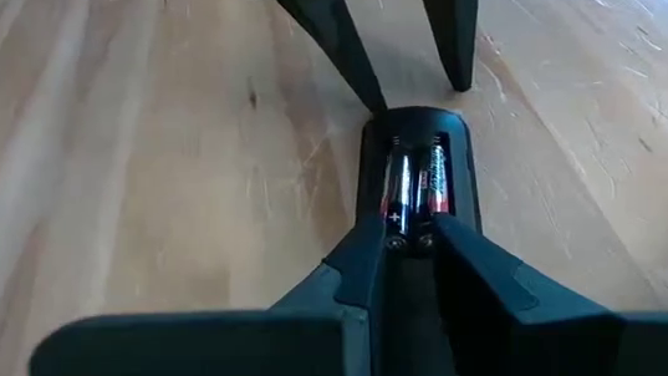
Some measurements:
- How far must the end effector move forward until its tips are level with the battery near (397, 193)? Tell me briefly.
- The battery near (397, 193): 17 mm.
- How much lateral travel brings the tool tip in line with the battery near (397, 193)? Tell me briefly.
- 5 mm to the left, more or less.
